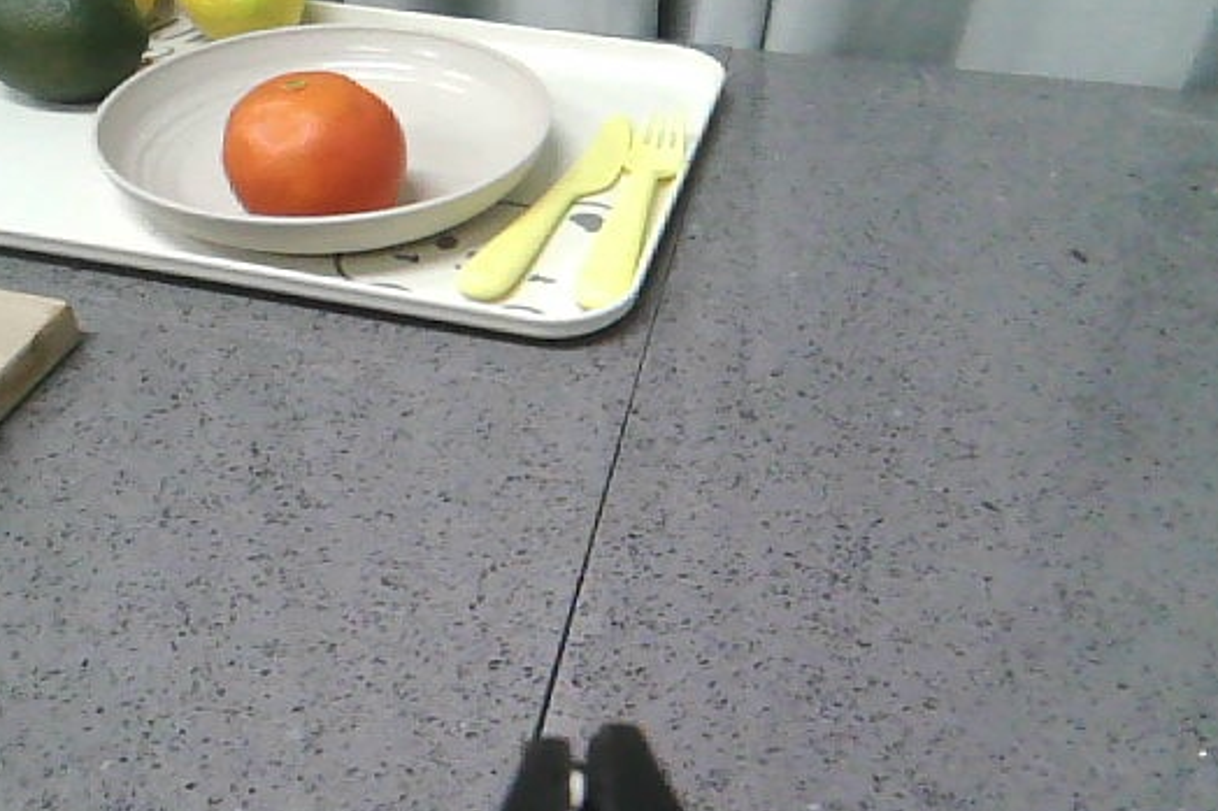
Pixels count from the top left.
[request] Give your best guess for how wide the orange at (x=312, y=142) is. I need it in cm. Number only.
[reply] 7.1
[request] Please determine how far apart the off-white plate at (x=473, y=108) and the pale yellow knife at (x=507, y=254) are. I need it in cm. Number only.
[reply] 15.1
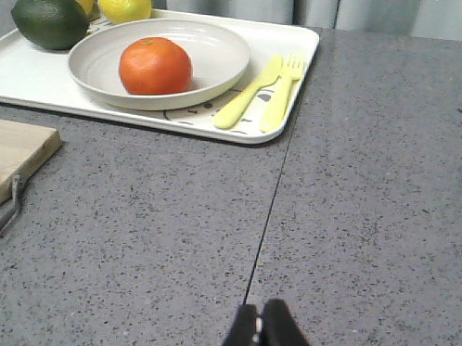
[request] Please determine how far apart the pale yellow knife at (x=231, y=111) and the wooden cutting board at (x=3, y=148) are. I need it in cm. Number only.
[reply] 21.1
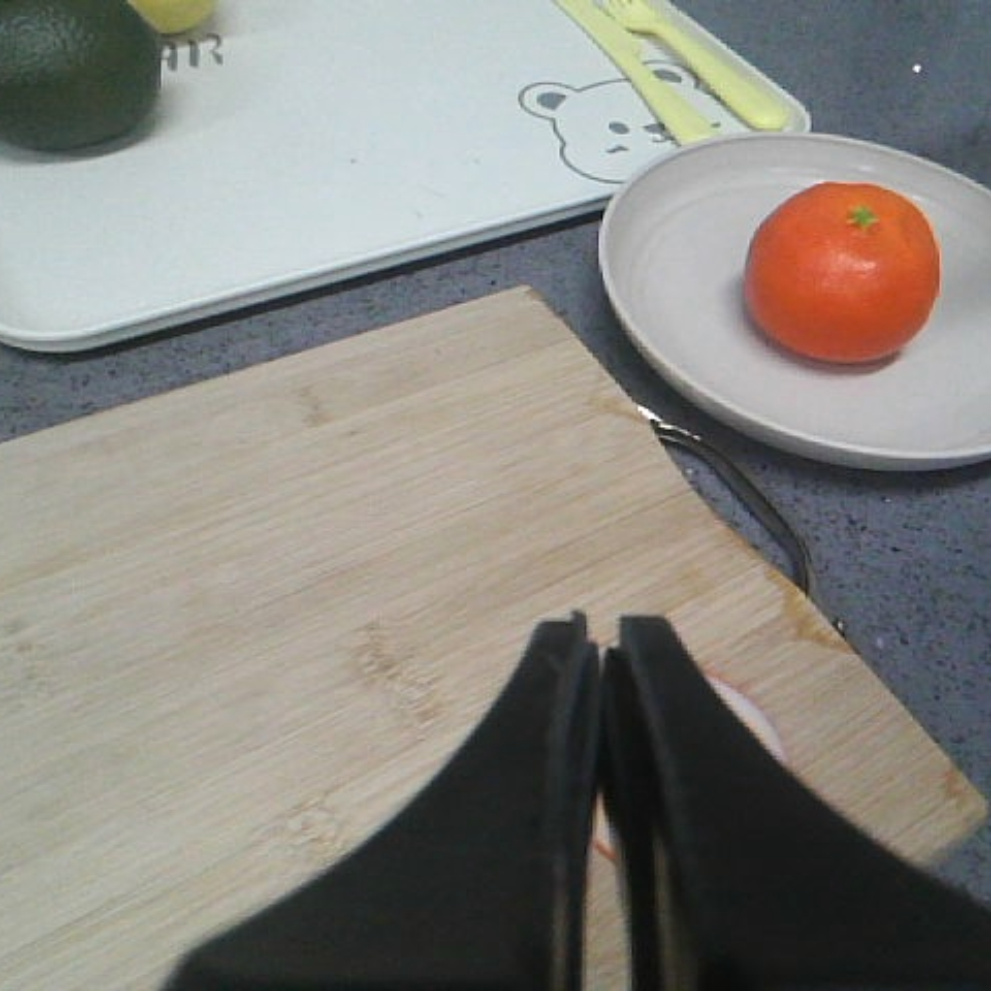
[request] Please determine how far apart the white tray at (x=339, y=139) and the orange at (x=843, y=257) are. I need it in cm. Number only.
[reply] 23.7
